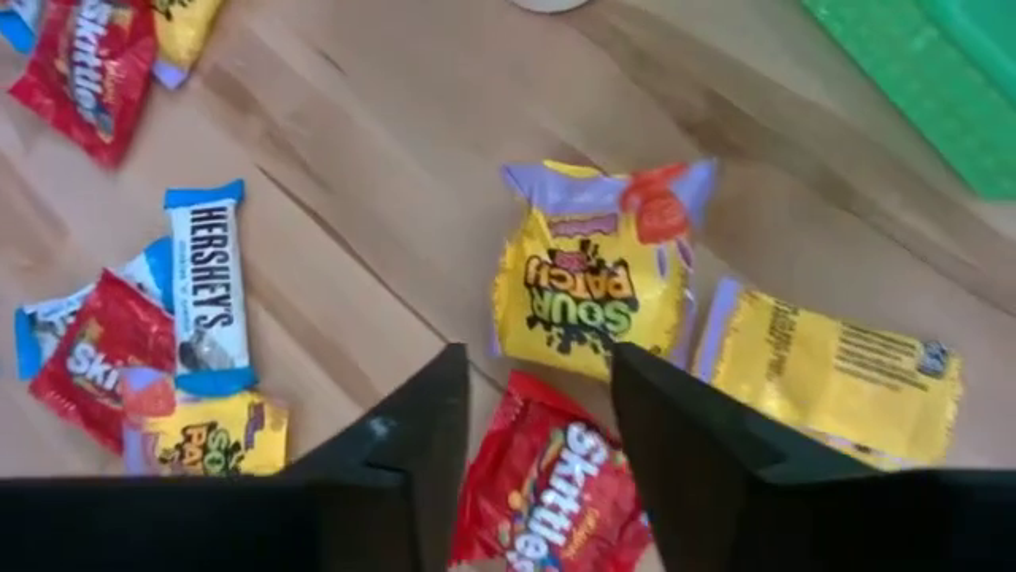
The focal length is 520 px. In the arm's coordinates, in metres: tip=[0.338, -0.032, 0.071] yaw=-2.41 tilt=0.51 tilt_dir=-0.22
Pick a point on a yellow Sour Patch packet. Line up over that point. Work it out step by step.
Yellow Sour Patch packet: at (591, 283)
Spot straight below the gripper: (596, 350)
Offset right in the picture ~ -0.002 m
Offset up in the picture ~ 0.022 m
Picture right, in the arm's axes = (cos(yaw), sin(yaw)) = (cos(-2.41), sin(-2.41)) = (-0.744, -0.668)
Picture up, in the arm's axes = (-sin(yaw), cos(yaw)) = (0.668, -0.744)
Move = offset right * picture right + offset up * picture up = -0.002 * (-0.744, -0.668) + 0.022 * (0.668, -0.744) = (0.016, -0.015) m
New position = tip + move = (0.338, -0.032) + (0.016, -0.015) = (0.354, -0.047) m
Distance to move = sqrt(0.016**2 + (-0.015)**2) = 0.022 m
Lined up to begin with (within 0.02 m)? 0.022 >= 0.02, so no
